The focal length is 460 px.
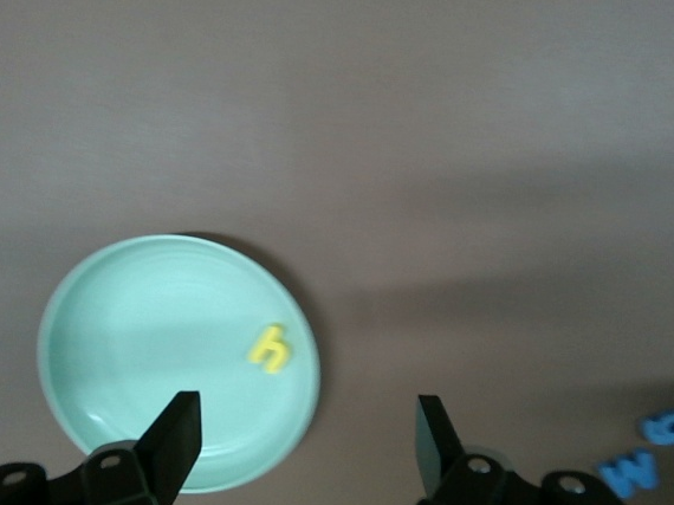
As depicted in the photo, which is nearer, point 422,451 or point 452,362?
point 422,451

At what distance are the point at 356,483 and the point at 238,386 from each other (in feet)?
0.41

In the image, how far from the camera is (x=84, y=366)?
0.35 metres

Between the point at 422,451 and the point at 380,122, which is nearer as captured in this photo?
the point at 422,451

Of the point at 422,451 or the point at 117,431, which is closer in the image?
the point at 422,451

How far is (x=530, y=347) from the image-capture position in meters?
0.35

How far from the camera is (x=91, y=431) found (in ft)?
1.15

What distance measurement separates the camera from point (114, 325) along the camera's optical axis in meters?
0.35

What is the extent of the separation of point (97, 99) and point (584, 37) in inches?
13.27

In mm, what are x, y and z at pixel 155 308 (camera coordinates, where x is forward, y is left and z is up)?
(342, 136, -42)

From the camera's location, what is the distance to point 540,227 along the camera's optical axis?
0.33m

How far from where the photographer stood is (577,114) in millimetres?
314

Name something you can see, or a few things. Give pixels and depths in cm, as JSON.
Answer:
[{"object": "green plate", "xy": [134, 317], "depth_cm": 34.4}]

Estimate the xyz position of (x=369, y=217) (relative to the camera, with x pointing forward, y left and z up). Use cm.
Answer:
(33.0, -2.3, 2.6)

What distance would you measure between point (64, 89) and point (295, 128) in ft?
0.54

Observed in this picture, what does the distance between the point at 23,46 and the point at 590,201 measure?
1.351 ft

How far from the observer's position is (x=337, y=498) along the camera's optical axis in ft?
1.23

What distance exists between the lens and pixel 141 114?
32.0cm
